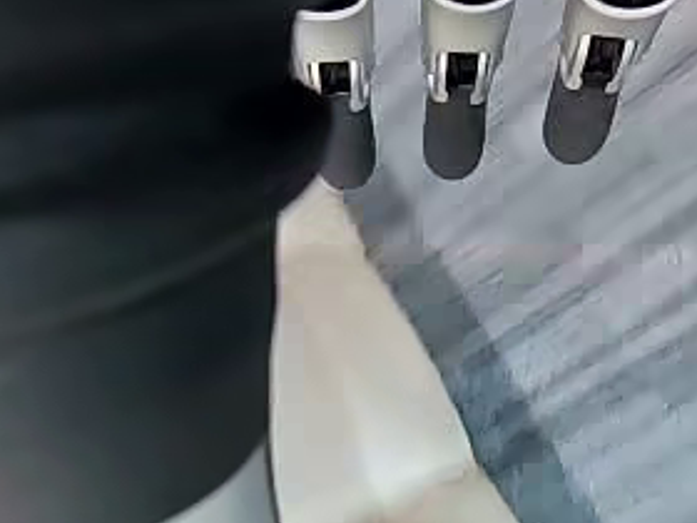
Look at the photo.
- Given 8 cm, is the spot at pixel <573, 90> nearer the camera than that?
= no
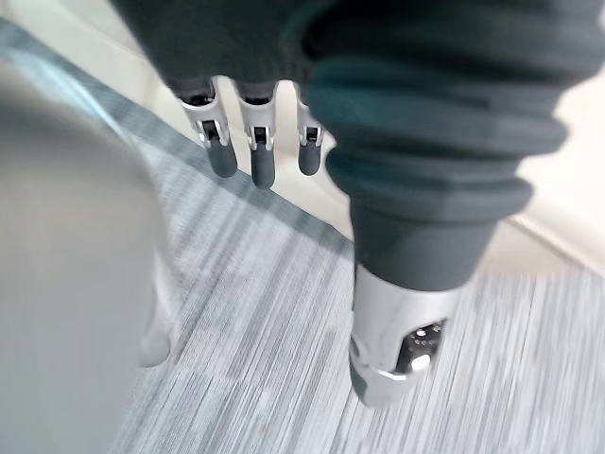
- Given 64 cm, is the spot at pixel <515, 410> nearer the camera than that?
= no
